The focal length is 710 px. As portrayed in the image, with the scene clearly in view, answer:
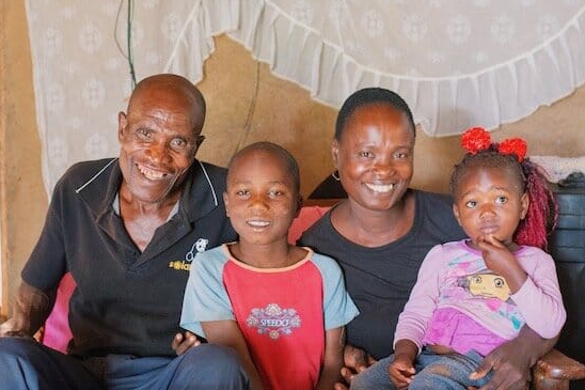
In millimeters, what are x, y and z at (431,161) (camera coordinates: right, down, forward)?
(616, -147, 3172)

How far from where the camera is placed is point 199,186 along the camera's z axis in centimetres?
213

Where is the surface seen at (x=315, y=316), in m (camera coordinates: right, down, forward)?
(0.06, 0.34, 2.00)

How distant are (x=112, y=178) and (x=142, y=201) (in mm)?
118

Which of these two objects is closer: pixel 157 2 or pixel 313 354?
pixel 313 354

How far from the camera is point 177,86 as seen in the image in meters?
2.04

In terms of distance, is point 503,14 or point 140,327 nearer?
point 140,327

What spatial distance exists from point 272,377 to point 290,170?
1.89ft

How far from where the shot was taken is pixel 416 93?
3.12 m

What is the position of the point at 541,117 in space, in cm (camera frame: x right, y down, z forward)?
(110, -35, 319)

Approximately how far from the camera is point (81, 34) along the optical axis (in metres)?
3.02

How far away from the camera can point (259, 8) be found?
306cm

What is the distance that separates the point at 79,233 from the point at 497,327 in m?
1.22

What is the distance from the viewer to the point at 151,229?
82.0 inches

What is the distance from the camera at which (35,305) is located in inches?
81.9

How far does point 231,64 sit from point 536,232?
1541mm

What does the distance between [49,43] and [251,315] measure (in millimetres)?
1714

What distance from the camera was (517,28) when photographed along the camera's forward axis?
3.14m

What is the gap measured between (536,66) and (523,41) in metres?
0.13

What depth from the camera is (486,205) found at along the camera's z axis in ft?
6.51

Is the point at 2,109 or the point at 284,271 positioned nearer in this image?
the point at 284,271
